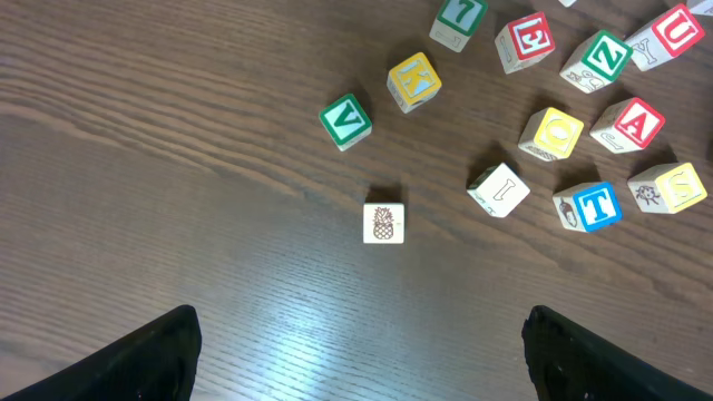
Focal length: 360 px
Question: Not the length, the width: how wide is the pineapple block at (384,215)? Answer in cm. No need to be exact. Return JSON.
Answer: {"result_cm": 3}

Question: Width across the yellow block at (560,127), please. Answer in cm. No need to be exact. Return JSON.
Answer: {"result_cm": 3}

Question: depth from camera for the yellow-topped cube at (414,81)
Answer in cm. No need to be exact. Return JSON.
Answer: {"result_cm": 27}

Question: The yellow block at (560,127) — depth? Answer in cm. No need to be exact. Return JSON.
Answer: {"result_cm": 27}

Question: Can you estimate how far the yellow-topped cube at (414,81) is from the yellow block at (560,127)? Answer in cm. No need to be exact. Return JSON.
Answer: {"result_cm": 11}

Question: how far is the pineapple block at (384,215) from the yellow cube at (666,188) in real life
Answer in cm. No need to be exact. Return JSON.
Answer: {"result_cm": 21}

